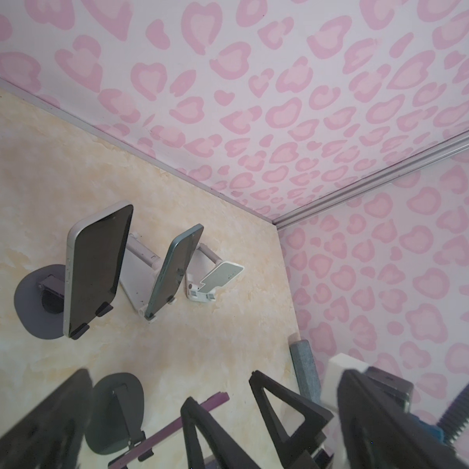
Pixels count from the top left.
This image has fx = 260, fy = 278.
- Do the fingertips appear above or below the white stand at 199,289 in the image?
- Below.
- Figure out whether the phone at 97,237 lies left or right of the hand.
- Left.
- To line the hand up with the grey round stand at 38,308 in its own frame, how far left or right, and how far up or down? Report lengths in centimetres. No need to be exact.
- 21 centimetres to the left, 13 centimetres down.
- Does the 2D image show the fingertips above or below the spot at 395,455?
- Above.
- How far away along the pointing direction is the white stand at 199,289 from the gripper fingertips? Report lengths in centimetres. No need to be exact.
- Approx. 34 centimetres.
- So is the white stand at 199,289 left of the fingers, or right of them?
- Left.
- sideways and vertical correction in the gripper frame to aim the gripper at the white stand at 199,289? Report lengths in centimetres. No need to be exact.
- 3 centimetres to the left, 23 centimetres down.
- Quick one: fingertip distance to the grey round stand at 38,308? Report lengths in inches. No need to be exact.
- Approx. 12 inches.
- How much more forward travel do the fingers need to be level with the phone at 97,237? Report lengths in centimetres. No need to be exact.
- Approx. 14 centimetres.
